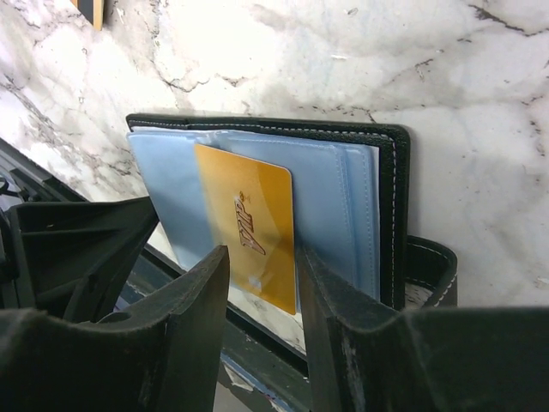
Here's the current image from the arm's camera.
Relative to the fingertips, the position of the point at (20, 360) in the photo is lower.
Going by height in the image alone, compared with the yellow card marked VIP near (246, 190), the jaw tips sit lower.
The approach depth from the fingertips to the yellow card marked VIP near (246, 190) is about 0.020 meters.
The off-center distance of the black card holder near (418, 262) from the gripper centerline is 0.057 meters to the right.
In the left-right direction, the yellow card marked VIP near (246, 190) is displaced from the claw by 0.007 meters to the left.
